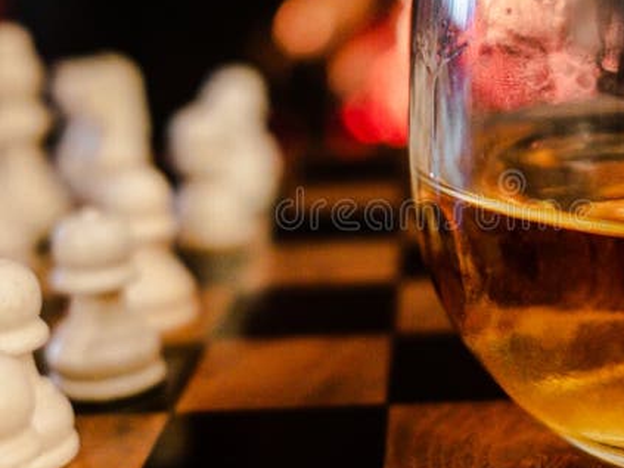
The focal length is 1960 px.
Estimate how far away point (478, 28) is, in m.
0.307
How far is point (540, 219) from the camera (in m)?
0.292
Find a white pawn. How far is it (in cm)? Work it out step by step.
Location: (99, 313)
Edges: (84, 208), (111, 397)
Size in pixels = √((111 − 84)² + (397 − 208)²) = 191 px
Actual size ≈ 3.6 cm
Distance from the camera = focal length × actual size / size in pixels = 1960 × 3.6 / 191 = 36.9 cm
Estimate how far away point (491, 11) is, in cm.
30.5
